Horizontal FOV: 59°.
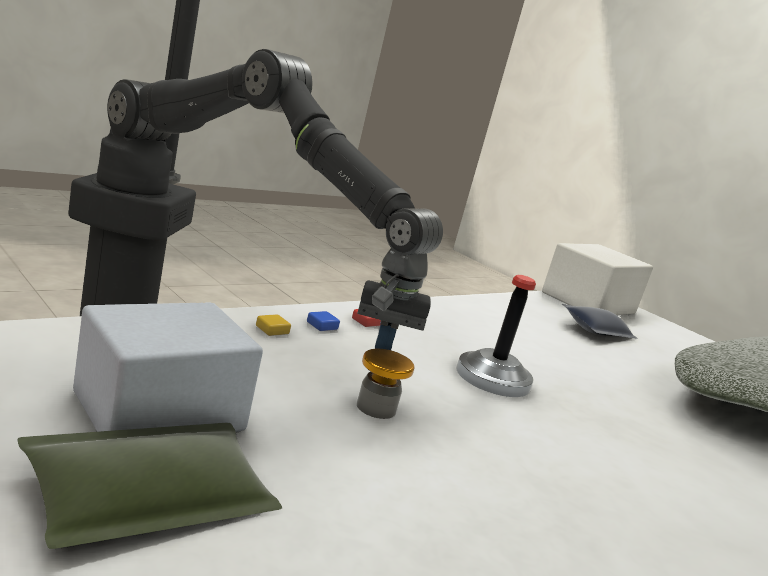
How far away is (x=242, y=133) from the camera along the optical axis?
5642 mm

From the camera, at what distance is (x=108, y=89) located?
4.82 metres

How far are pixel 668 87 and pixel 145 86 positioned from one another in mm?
3748

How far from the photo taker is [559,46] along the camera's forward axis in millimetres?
4833

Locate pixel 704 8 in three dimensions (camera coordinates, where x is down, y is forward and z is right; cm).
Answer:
(-167.9, 410.7, 192.5)

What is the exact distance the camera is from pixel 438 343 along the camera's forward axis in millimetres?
1452

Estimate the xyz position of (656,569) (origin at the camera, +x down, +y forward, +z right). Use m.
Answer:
(0.362, 0.879, 0.350)

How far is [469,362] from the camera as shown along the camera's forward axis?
131.8 cm

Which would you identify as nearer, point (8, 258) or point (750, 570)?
point (750, 570)

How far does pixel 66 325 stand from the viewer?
111.3 cm

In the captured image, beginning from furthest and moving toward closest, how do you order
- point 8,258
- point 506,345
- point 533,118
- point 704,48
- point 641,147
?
point 533,118 > point 641,147 > point 704,48 > point 8,258 > point 506,345

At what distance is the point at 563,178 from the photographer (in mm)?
4841

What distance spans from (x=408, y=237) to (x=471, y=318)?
2.189ft

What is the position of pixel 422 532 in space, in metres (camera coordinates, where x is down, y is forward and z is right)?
(0.298, 0.832, 0.047)

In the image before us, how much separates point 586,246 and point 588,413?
897 millimetres

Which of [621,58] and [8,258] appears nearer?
[8,258]

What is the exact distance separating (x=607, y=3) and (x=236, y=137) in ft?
9.77

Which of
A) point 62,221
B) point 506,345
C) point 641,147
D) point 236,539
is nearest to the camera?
point 236,539

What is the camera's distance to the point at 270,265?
403.5 cm

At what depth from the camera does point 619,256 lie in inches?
81.11

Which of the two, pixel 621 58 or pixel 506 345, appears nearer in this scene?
pixel 506 345

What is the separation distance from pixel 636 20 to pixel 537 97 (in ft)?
2.73

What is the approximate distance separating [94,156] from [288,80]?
13.970 feet
